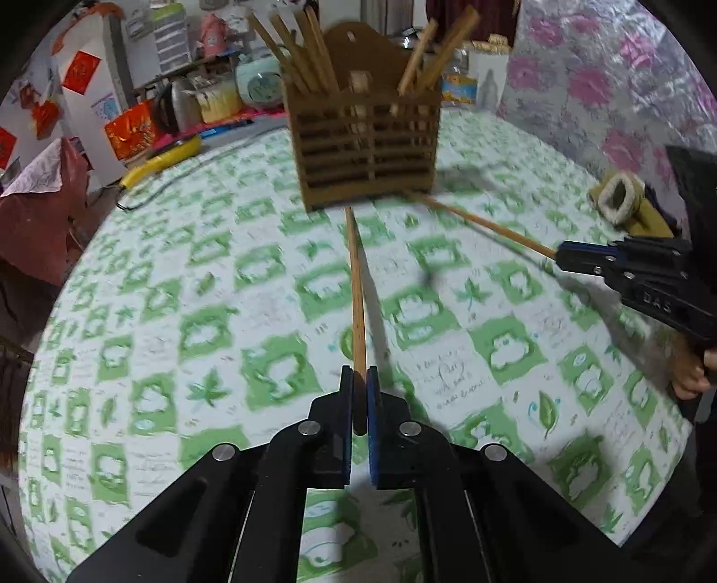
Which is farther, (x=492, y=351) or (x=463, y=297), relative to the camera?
(x=463, y=297)

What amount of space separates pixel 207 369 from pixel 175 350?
0.034 m

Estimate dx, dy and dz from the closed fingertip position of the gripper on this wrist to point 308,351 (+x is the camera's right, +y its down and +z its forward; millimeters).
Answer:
(-31, -8, 30)

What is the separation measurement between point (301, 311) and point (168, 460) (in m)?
0.130

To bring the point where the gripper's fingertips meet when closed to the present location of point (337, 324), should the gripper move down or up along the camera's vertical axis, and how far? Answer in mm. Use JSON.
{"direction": "up", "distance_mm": 23}

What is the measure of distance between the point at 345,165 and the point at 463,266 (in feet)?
0.462

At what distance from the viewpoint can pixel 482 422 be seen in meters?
0.128

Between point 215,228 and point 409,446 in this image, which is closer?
point 409,446

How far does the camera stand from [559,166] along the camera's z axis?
0.374 m

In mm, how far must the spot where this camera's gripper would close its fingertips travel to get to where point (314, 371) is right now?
33

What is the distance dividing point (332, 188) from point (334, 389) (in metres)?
0.188

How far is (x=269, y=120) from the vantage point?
616 mm

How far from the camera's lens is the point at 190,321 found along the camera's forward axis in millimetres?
174

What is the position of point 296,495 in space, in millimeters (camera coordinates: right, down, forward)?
(-15, 43, 51)

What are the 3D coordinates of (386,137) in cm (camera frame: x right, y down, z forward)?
(2.4, -15.5, 21.9)

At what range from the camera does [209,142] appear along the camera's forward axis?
55.3 cm

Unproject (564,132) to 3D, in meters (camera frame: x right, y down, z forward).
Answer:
(0.518, -0.439, 0.446)

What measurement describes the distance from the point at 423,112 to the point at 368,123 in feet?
0.187

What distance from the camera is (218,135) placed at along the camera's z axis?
59.8cm

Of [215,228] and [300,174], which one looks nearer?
[300,174]

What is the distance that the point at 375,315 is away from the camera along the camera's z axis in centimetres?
17.7

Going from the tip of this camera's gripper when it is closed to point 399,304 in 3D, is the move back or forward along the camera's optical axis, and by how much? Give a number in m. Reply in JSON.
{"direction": "forward", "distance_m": 0.052}

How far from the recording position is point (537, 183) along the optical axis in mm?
309

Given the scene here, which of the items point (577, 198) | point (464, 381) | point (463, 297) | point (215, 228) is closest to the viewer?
point (464, 381)

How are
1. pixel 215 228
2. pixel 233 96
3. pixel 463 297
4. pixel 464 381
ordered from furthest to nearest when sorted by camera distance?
pixel 233 96 → pixel 215 228 → pixel 463 297 → pixel 464 381

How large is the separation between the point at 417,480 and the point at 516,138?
2.178ft

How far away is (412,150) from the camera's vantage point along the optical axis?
237mm
